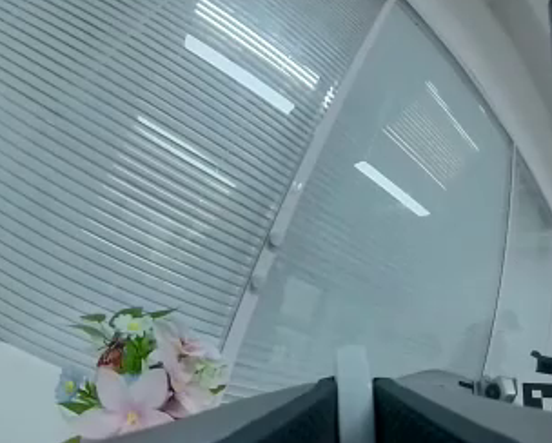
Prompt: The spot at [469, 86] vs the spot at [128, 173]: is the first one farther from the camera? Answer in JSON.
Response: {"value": true}

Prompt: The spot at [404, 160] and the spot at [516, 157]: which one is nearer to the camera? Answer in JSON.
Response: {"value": "spot at [404, 160]"}

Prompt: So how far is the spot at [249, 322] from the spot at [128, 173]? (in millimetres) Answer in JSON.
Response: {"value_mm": 396}

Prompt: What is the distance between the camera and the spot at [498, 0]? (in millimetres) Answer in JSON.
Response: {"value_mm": 1226}

